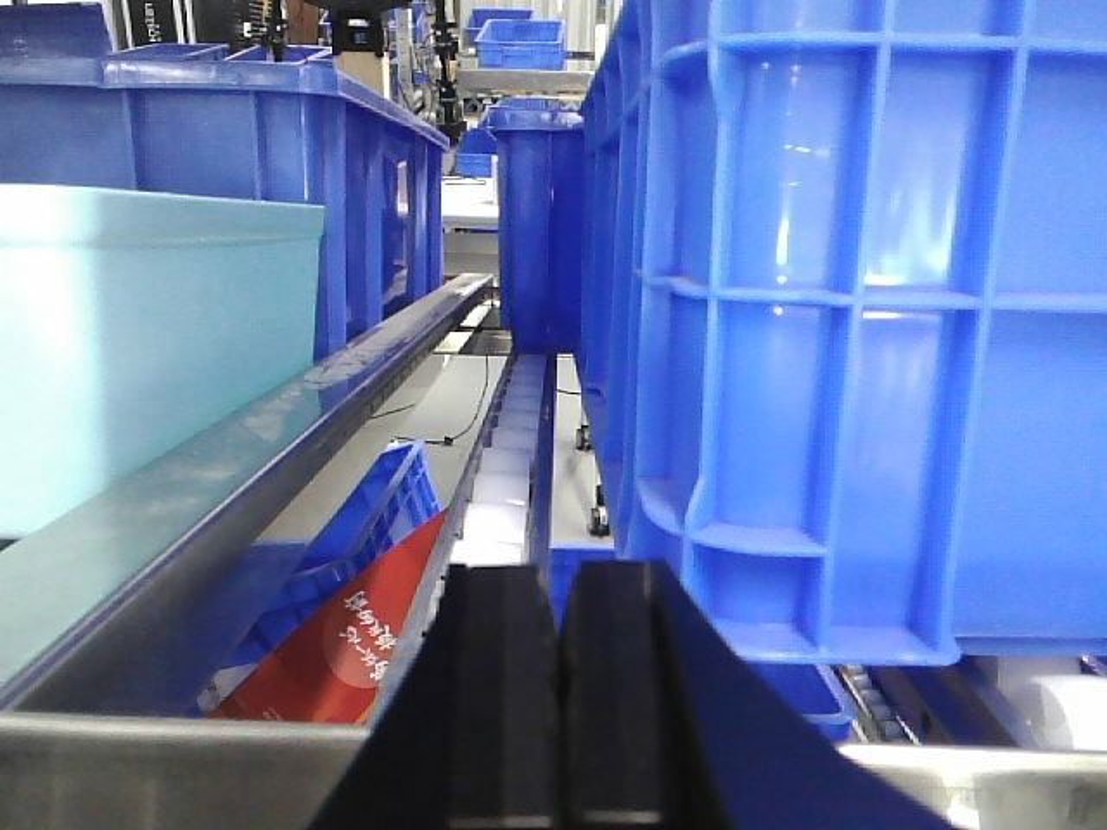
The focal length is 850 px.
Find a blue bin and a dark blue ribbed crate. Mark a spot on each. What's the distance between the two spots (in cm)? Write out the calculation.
Blue bin: at (540, 142), depth: about 59.6 cm
Dark blue ribbed crate: at (843, 350), depth: about 19.5 cm
Gap across the image: about 17.8 cm
Depth gap = 59.6 - 19.5 = 40.1 cm
Total distance = sqrt(gap across the image^2 + depth gap^2) = sqrt(17.8^2 + 40.1^2) = 43.9 cm
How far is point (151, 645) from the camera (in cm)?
22.3
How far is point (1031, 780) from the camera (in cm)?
17.6
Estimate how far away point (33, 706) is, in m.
0.180
